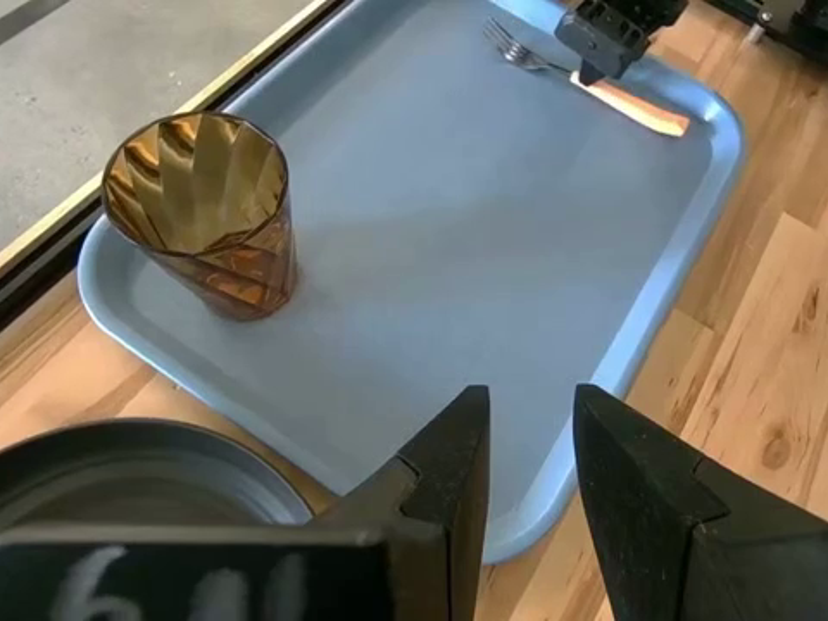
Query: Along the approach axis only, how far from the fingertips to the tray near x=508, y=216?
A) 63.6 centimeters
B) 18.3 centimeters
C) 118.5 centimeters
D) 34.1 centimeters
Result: D)
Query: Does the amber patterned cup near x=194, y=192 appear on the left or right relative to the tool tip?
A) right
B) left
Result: B)
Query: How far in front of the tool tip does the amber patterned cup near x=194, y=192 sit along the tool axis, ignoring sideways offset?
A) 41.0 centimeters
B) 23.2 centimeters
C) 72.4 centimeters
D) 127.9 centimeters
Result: B)
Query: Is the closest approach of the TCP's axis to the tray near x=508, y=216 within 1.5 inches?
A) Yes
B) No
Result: A)
